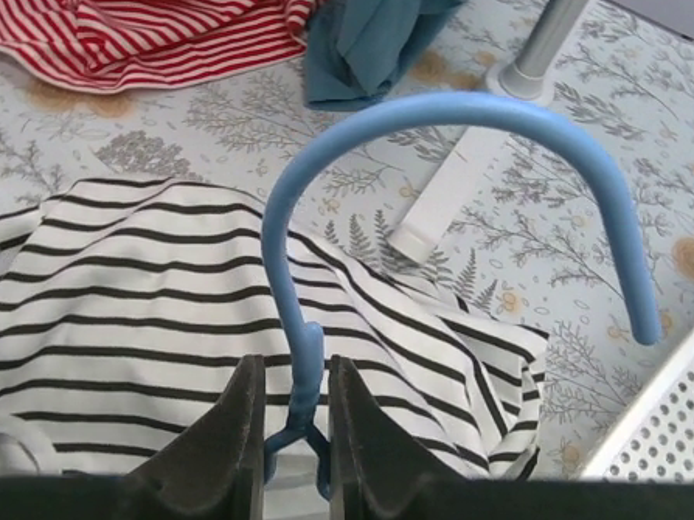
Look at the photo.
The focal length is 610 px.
Q: How far off is pixel [45, 89] from whoever took this picture?
A: 43.4 cm.
Q: What's the camera's distance to pixel [173, 73]?
A: 45.8 cm.
Q: Quick sanity check: pixel [50, 317] more than 10 cm out from the camera? Yes or no?
A: Yes.
Q: Is pixel [182, 58] at less than 30 cm from the camera? Yes or no?
A: No.
Q: Any idea how far pixel [572, 0] is from pixel [173, 73]?
A: 28.3 cm.
Q: From this vantage point, how far off is pixel [270, 61]?
A: 48.5 cm.
Q: Please report the distance between the lens and pixel [572, 0].
A: 41.9 cm.
